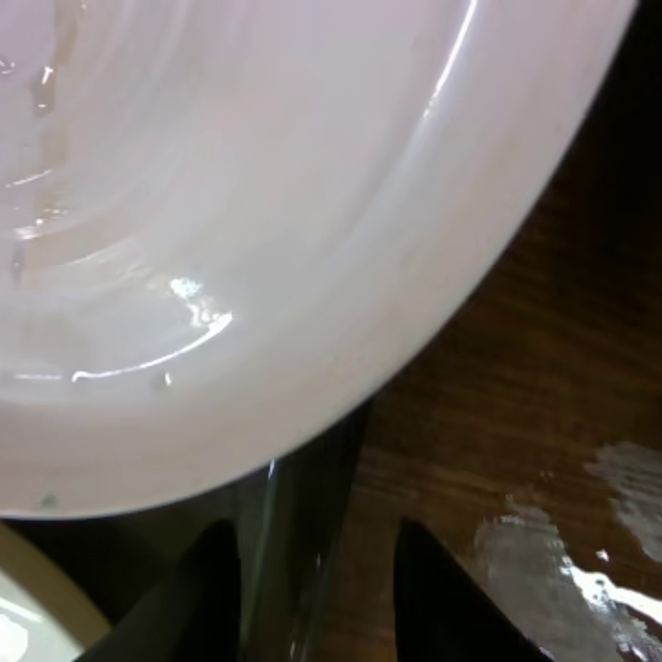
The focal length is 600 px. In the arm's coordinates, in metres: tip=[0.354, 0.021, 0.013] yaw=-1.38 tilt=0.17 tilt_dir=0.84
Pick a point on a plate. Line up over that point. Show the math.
Plate: pixel (124, 219)
Where the gripper would land: (327, 475)
Offset right in the image ≈ -0.034 m
Offset up in the image ≈ 0.049 m
Image right, in the arm's axes = (cos(yaw), sin(yaw)) = (cos(-1.38), sin(-1.38)) = (0.190, -0.982)
Image up, in the arm's axes = (-sin(yaw), cos(yaw)) = (0.982, 0.190)
Move = offset right · image right + offset up · image up = -0.034 · (0.190, -0.982) + 0.049 · (0.982, 0.190) = (0.042, 0.043) m
Goal = tip + move = (0.354, 0.021) + (0.042, 0.043) = (0.396, 0.064) m
Length of the move = √(0.042² + 0.043²) = 0.060 m
Already lined up (within 0.02 m)? 0.060 ≥ 0.02, so no
